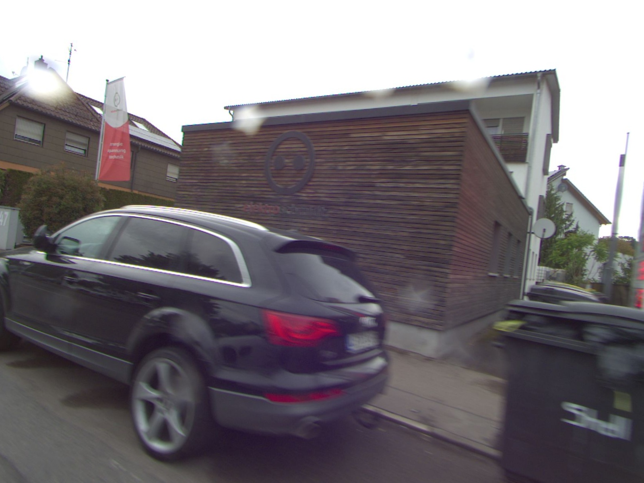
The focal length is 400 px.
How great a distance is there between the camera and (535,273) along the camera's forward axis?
21.6 meters

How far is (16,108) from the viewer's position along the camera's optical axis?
764 inches

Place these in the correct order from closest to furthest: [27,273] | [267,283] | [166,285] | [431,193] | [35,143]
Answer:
[267,283] → [166,285] → [27,273] → [431,193] → [35,143]

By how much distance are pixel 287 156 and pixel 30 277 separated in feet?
16.5

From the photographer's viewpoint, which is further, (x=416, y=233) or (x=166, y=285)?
(x=416, y=233)

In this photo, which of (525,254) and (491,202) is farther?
(525,254)

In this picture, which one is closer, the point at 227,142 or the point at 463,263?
the point at 463,263

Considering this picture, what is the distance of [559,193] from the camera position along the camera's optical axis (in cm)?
3948

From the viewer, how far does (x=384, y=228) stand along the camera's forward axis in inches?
265

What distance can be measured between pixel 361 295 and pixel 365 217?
12.9 ft

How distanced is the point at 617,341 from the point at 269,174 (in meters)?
6.76

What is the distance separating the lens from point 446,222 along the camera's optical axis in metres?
6.14

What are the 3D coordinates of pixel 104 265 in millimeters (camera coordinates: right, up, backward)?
(-1890, -203, -3465)

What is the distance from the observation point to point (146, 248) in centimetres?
337

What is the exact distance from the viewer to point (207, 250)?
3257 millimetres

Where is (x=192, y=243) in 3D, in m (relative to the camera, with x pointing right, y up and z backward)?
(-1.01, -0.02, -3.09)

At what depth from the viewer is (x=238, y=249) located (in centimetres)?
285

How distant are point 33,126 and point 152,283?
23038mm

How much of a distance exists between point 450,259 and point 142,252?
447 centimetres

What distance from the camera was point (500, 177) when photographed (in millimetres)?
8978

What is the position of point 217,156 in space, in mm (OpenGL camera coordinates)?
(-2354, 1835, -9048)

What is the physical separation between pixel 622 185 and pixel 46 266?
9.90m

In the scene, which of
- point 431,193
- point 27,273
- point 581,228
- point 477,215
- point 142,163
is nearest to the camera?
point 27,273
